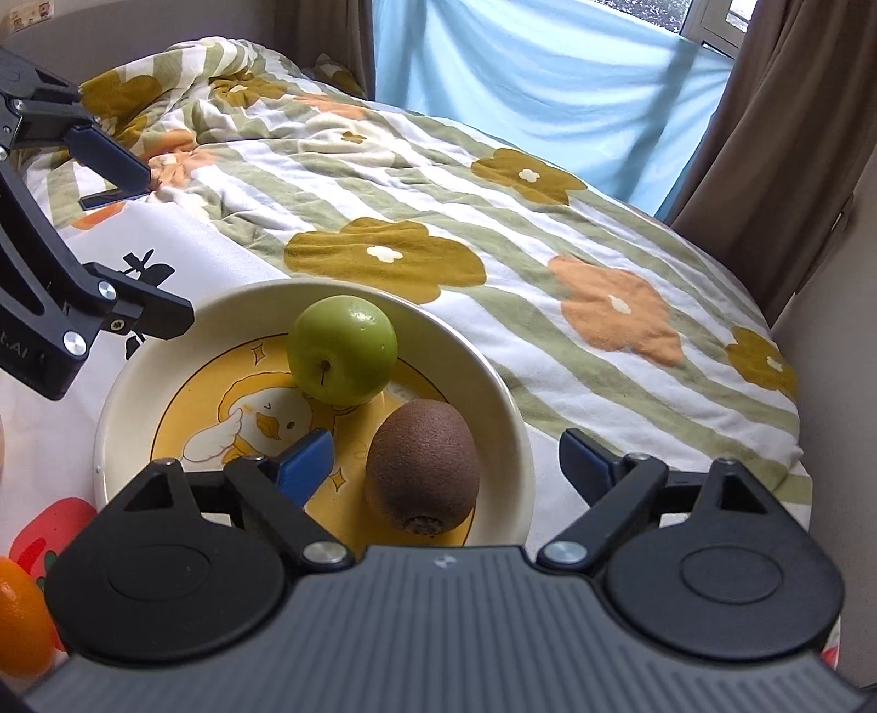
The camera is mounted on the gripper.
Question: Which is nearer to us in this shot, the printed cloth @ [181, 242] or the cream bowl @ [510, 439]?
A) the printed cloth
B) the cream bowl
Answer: B) the cream bowl

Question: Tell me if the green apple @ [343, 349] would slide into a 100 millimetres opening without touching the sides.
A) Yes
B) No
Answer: A) Yes

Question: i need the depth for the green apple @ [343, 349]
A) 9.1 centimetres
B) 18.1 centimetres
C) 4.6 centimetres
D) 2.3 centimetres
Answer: B) 18.1 centimetres

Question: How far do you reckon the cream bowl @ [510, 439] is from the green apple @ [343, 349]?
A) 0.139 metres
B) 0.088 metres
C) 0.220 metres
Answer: B) 0.088 metres

